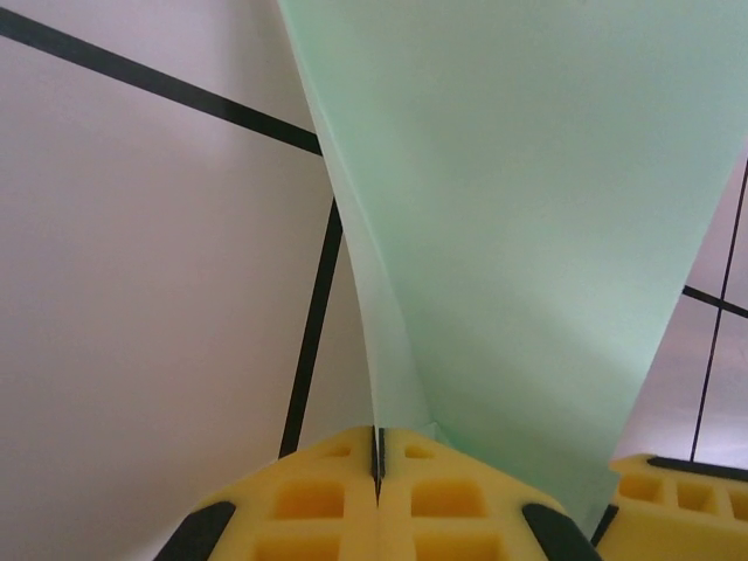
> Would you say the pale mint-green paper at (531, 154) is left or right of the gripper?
right
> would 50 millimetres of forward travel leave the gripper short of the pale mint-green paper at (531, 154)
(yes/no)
no
